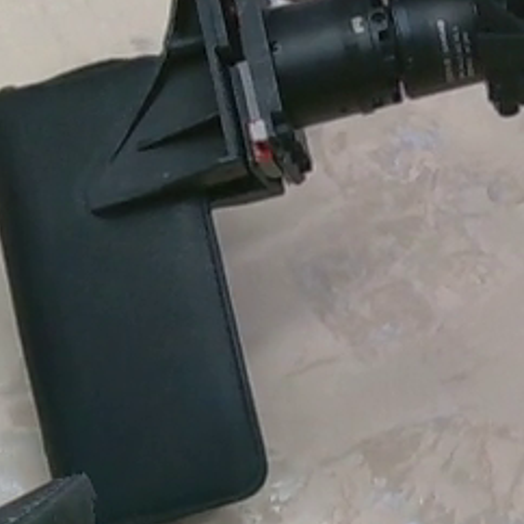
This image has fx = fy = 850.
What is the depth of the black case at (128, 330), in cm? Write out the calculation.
Physical span ≈ 21.1 cm
Endpoints: (71, 72), (170, 520)
Span in the image = sqrt((170 - 71)^2 + (520 - 72)^2) = 459 px
Depth = focal length * physical span / span in the image = 850 * 21.1 / 459 = 39.1 cm
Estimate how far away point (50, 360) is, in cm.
38.2
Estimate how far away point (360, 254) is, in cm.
56.2
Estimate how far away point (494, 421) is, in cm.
51.5
